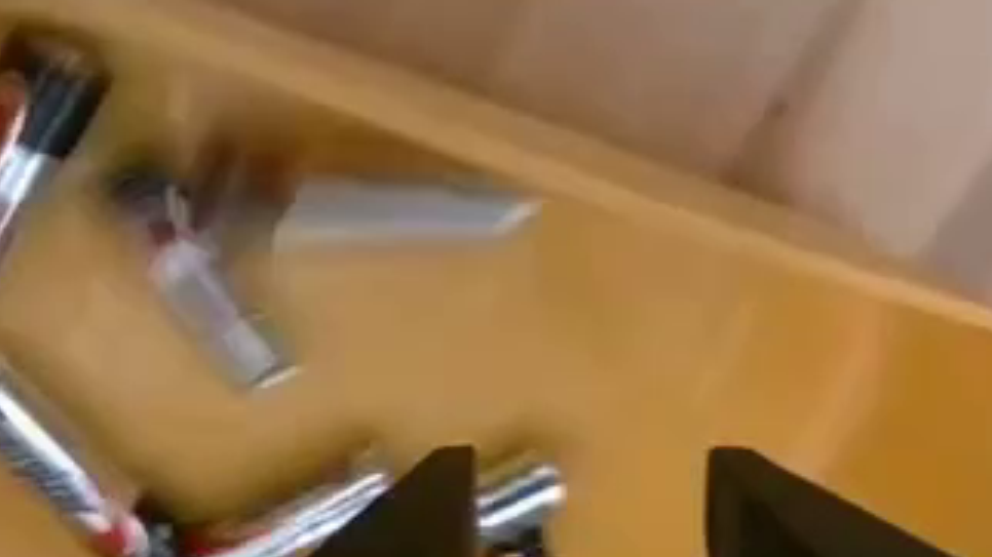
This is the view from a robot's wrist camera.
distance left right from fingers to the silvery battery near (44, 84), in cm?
left: 7.7
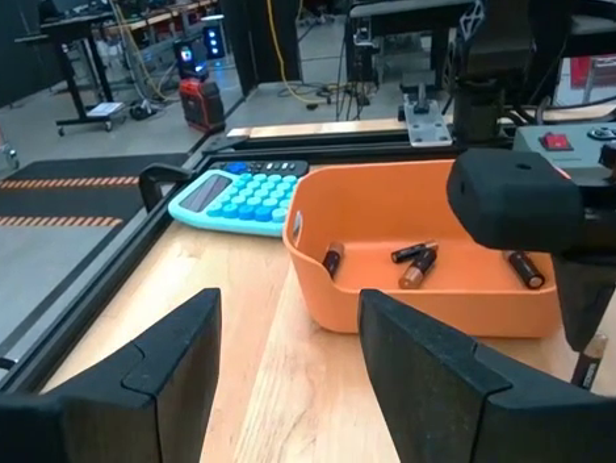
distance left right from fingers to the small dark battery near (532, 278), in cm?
right: 20.0
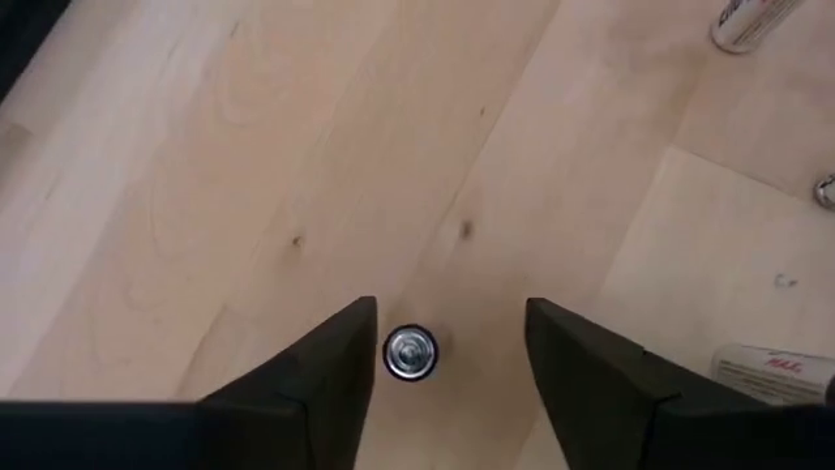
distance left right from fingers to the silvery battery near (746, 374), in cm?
right: 7.2
